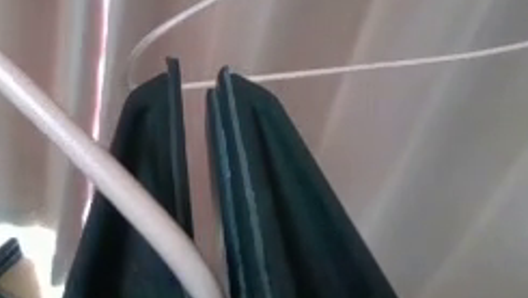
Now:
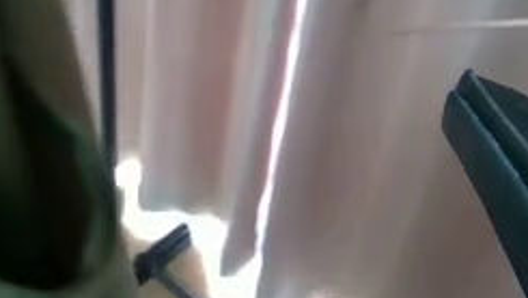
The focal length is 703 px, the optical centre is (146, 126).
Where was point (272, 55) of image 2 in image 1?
[83, 79]
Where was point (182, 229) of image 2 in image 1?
[11, 244]
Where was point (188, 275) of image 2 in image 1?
[19, 286]
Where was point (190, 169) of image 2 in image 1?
[16, 185]
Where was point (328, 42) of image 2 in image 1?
[133, 67]
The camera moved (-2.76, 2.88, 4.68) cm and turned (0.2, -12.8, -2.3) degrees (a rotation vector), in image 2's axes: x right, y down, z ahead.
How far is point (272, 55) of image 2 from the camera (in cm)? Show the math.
Match in image 1: (83, 79)
Lens distortion: small
With the camera's turn undone = (83, 79) rotated by (-0.2, 12.8, 2.3) degrees = (243, 82)
Shift in x = 243 - 272 = -29 px
Pixels from centre = 243 - 146 = 97 px
Depth = (focal length * move right - pixels from centre * move ahead) / shift = (703 * (-2.76) - 97 * 4.68) / (-29) = (-1940.28 - 453.96) / (-29) = -2394.24 / (-29) = 82.6 cm
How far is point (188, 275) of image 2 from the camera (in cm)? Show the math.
Match in image 1: (19, 286)
Lens distortion: small
With the camera's turn undone = (19, 286) rotated by (-0.2, 12.8, 2.3) degrees = (171, 284)
Shift in x = 171 - 188 = -17 px
Pixels from centre = 171 - 146 = 25 px
Depth = (focal length * move right - pixels from centre * move ahead) / shift = (703 * (-2.76) - 25 * 4.68) / (-17) = (-1940.28 - 117) / (-17) = -2057.28 / (-17) = 121.0 cm
